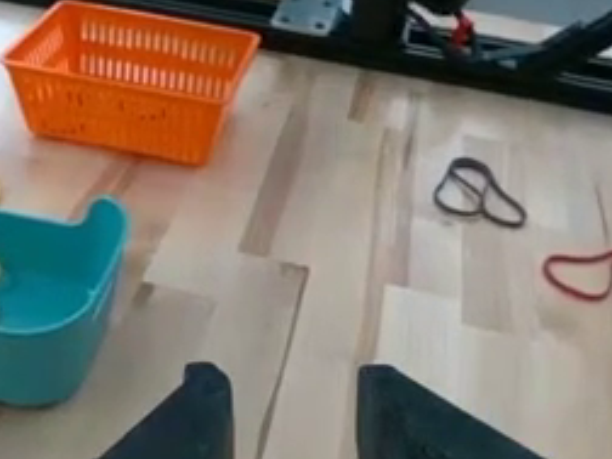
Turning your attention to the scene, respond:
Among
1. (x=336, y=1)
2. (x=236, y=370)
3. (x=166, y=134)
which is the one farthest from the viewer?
(x=336, y=1)

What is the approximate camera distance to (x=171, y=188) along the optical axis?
498 mm

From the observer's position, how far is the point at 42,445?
329mm

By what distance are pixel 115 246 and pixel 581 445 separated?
0.789 feet

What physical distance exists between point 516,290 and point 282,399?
0.557 feet

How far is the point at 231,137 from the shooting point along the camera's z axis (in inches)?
22.03

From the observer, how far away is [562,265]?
0.49 m

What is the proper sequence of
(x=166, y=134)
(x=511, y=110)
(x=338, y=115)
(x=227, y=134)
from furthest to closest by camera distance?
(x=511, y=110)
(x=338, y=115)
(x=227, y=134)
(x=166, y=134)

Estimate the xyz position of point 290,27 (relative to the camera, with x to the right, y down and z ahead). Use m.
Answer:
(-0.016, -0.171, 0.678)

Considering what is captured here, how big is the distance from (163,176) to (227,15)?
0.25 metres

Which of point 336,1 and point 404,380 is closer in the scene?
point 404,380

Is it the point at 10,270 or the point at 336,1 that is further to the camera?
the point at 336,1

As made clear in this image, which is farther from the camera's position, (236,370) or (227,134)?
(227,134)

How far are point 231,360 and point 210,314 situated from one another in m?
0.03

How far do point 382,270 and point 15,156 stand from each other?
246 millimetres

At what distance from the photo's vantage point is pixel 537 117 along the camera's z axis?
2.136 ft

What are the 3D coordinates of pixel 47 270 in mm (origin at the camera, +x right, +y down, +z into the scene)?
(-137, 22, 402)

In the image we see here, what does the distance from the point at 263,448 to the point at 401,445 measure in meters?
0.27

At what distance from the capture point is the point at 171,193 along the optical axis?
49.3cm

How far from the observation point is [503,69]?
66.9 centimetres

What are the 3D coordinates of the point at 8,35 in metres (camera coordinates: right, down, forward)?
(-0.247, -0.161, 0.636)

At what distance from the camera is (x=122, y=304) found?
407mm

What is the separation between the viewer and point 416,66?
67.7 centimetres
